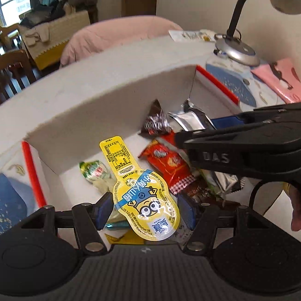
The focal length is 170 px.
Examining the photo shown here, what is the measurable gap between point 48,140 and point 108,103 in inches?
3.72

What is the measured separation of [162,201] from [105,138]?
158 mm

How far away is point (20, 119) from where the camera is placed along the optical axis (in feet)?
1.052

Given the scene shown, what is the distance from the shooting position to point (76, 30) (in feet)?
4.352

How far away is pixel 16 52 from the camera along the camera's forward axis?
1.662 feet

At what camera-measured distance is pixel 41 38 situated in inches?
44.64

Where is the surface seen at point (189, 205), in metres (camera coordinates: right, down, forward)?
(0.026, 0.037, 0.110)

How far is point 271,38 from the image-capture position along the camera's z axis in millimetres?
468

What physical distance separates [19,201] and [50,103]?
0.231 m

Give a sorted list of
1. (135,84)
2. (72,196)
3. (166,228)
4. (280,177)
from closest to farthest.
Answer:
1. (280,177)
2. (166,228)
3. (135,84)
4. (72,196)

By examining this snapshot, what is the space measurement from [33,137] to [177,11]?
1.022 meters

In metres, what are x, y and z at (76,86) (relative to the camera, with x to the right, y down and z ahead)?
(-0.176, -0.153, 0.371)

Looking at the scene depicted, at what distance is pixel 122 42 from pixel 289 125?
2.129ft

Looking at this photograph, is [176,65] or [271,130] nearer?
[271,130]

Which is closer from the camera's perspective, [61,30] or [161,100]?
[161,100]

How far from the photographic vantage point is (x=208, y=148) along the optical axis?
0.102 m

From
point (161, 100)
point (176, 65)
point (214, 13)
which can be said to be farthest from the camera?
point (214, 13)

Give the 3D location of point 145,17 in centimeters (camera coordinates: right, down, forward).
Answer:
(-1.6, -53.4, 54.7)

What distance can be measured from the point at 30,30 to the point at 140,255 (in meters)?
1.877

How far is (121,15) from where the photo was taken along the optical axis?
5.227 ft

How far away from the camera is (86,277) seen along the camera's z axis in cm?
4.1

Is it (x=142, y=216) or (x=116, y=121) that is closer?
(x=142, y=216)

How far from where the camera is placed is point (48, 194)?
0.513ft
